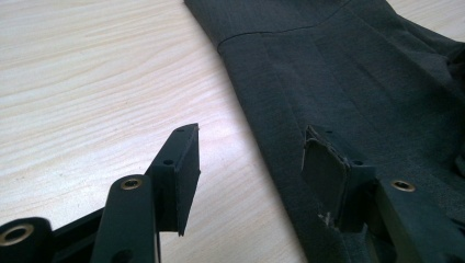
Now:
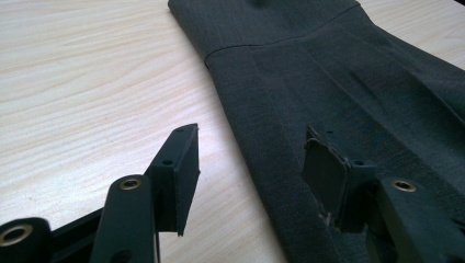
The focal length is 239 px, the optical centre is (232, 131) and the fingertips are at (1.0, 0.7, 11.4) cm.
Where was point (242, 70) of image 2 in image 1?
[253, 57]
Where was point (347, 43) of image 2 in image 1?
[357, 32]
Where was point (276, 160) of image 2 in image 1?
[285, 143]
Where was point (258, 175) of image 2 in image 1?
[267, 158]
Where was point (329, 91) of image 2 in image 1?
[337, 80]
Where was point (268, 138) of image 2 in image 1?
[276, 122]
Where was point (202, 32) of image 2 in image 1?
[214, 21]
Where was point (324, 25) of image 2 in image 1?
[336, 12]
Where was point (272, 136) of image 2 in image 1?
[280, 120]
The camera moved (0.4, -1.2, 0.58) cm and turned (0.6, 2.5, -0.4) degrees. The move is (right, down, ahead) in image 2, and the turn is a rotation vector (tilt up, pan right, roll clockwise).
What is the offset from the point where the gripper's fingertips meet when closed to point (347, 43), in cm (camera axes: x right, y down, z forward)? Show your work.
Match in image 1: (357, 32)
Lens distortion: small
Without the rotation = (357, 32) rotated by (-0.6, -2.5, 0.4) degrees = (344, 38)
Parallax in y = 38 - 43 = -5 px, too small to triangulate
Depth: about 26.1 cm
Right of the camera: about 12.6 cm
Down from the camera: about -9.8 cm
Offset = (right, down, depth) - fingertips = (12.6, -9.8, 26.1) - (1.0, 0.7, 11.4) = (11.6, -10.5, 14.7) cm
Between the fingers? no
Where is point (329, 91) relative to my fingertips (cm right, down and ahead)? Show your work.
Match in image 1: (337, 80)
Lens distortion: small
Without the rotation = (337, 80) rotated by (-0.6, -2.5, 0.4) degrees = (325, 84)
Parallax in y = 84 - 91 = -7 px, too small to triangulate
Depth: about 22.1 cm
Right of the camera = (x - centre x) * depth / focal length = (329 - 232) * 22.1 / 239 = 9.0 cm
Down from the camera = (y - centre y) * depth / focal length = (91 - 131) * 22.1 / 239 = -3.7 cm
Offset = (right, down, depth) - fingertips = (9.0, -3.7, 22.1) - (1.0, 0.7, 11.4) = (8.0, -4.4, 10.7) cm
Between the fingers? no
